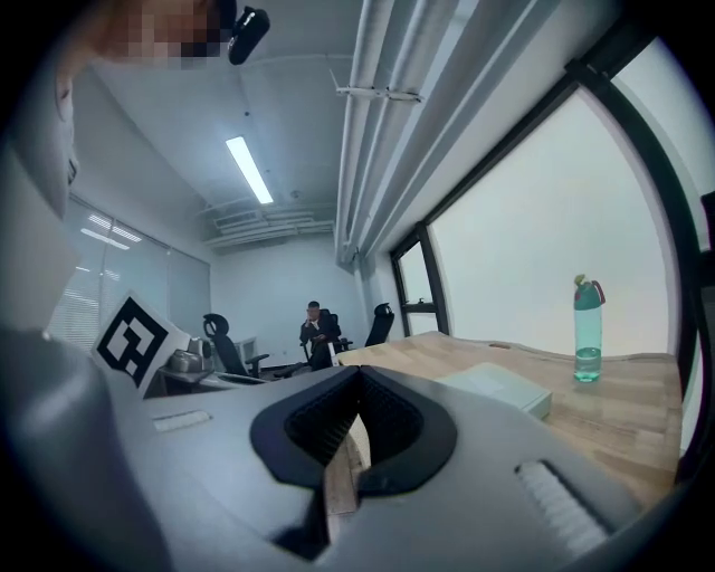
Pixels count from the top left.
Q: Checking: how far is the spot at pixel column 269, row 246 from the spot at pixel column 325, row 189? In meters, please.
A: 1.63m
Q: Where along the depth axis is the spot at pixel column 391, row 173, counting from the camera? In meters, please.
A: 1.19m
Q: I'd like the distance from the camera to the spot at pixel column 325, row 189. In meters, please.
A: 2.87m
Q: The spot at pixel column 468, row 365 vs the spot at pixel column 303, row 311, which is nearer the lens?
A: the spot at pixel column 468, row 365
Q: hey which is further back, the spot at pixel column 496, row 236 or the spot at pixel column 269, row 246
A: the spot at pixel column 269, row 246
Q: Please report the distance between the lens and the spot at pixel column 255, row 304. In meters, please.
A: 2.96m
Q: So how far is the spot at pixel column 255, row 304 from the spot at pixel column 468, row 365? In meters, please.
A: 3.46m
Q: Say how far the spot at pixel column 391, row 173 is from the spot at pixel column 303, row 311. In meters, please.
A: 2.73m
